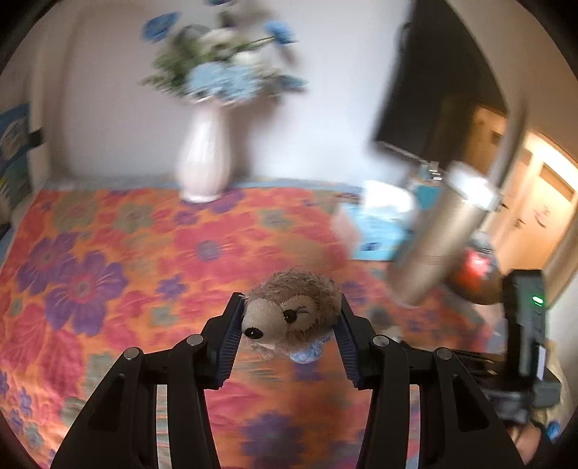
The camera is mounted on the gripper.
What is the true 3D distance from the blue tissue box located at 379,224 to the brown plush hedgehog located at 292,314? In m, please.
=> 0.254 m.
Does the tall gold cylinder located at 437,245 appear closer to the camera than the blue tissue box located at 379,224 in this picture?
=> Yes.
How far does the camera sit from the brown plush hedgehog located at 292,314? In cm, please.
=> 9.4 cm.
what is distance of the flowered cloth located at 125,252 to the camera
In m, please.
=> 0.216 m.
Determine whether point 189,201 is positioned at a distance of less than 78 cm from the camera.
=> Yes.
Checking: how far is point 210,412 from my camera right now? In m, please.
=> 0.123 m.
